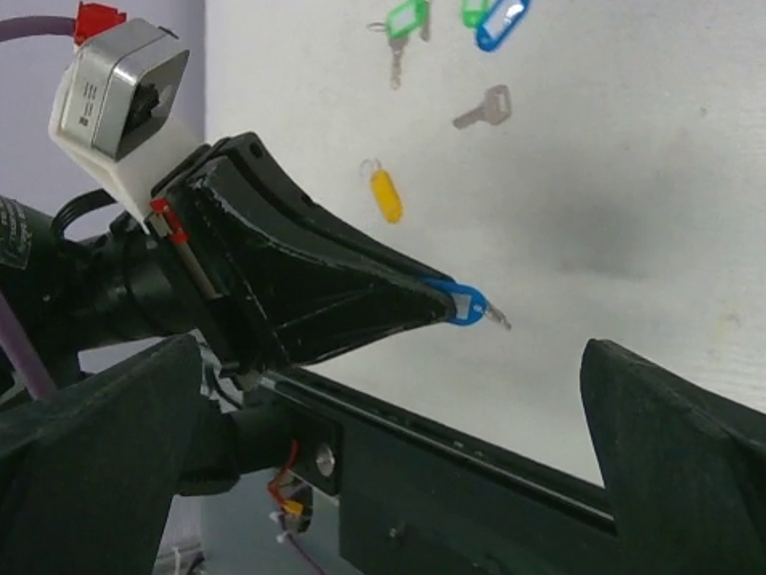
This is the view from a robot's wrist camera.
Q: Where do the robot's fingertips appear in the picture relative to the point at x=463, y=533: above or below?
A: above
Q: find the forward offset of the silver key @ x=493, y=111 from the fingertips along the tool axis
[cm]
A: 26.4 centimeters
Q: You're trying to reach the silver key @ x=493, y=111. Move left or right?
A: right
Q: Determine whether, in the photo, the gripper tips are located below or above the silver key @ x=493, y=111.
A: below
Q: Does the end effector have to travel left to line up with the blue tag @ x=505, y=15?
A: nope
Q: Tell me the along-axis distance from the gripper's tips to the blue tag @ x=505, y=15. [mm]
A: 303 millimeters
